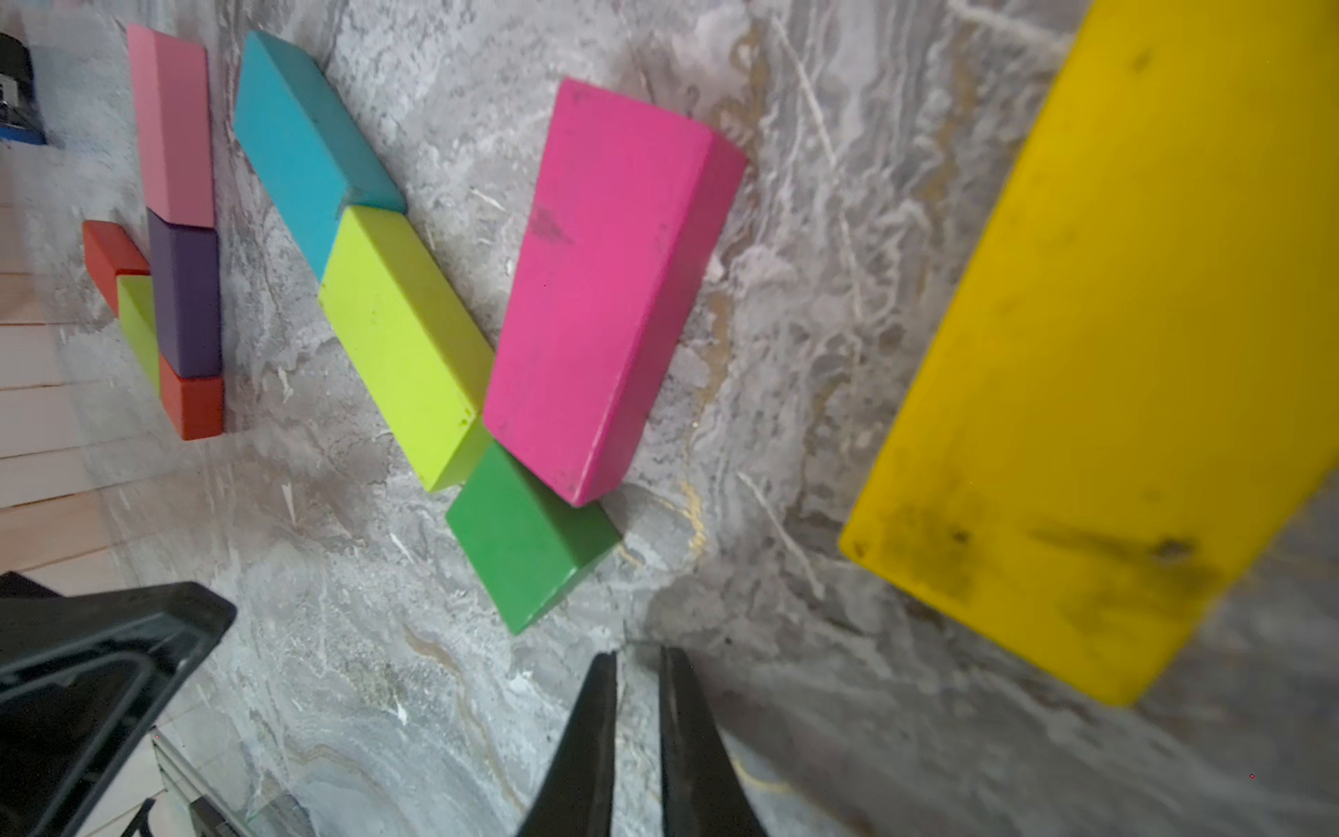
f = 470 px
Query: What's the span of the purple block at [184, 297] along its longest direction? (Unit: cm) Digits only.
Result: 6.2
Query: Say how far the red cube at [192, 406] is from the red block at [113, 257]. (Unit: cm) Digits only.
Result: 10.7
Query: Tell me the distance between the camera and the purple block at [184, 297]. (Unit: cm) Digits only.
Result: 19.4
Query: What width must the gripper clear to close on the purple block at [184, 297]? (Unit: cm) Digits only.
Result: 2.7
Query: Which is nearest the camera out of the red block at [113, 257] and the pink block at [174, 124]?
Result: pink block
